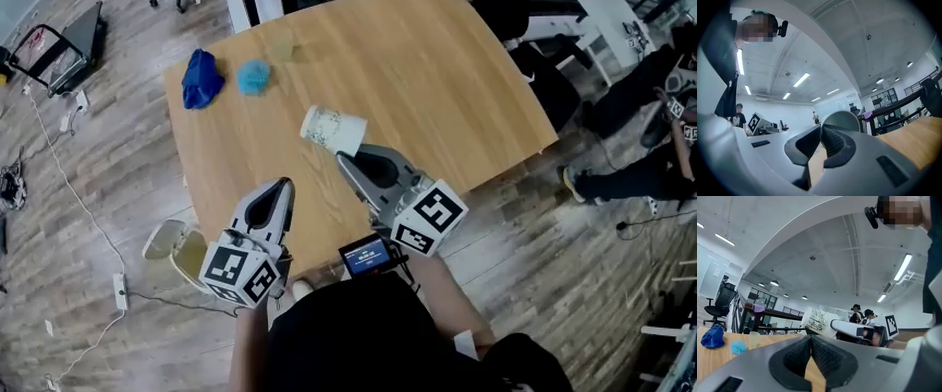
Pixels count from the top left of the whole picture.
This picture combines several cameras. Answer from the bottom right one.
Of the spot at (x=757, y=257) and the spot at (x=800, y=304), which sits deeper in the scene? The spot at (x=800, y=304)
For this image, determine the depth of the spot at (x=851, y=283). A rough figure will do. 4.4 meters
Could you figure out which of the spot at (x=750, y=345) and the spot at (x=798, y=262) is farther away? The spot at (x=798, y=262)
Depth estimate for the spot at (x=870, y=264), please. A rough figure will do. 2.7 meters
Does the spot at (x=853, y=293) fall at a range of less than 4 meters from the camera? No
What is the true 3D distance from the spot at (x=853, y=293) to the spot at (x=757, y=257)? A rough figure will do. 6.0 meters
